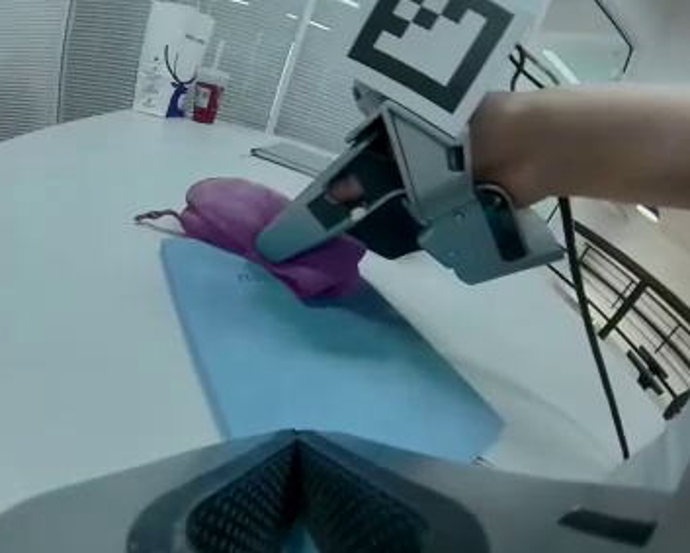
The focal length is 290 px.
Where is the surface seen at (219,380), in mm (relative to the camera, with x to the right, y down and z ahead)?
(-56, 48, 121)

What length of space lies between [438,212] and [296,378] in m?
0.106

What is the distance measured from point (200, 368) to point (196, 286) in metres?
0.058

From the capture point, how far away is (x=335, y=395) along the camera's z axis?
0.143 metres

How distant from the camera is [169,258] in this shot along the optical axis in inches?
6.74

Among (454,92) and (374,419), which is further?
(374,419)

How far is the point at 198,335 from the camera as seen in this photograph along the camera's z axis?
0.445 feet

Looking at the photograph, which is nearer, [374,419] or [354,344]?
[374,419]

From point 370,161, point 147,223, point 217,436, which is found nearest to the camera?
point 217,436

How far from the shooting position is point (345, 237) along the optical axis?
20.1 cm

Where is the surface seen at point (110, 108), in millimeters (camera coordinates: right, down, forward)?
(-1105, -845, 1046)

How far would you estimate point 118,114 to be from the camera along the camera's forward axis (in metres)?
0.513

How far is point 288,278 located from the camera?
192mm

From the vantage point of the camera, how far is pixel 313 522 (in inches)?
3.36

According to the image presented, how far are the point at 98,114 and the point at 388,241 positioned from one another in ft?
5.484

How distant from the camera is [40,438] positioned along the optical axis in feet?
0.215

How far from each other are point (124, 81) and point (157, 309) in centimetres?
156.4

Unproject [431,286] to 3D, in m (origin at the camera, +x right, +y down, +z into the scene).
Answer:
(0.096, 0.011, 0.329)

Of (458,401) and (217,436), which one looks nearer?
(217,436)

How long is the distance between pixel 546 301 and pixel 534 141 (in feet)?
1.445

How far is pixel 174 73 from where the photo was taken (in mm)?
569

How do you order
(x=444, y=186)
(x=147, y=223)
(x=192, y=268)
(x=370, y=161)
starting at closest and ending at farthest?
(x=444, y=186), (x=370, y=161), (x=192, y=268), (x=147, y=223)

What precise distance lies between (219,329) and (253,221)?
8.4 centimetres
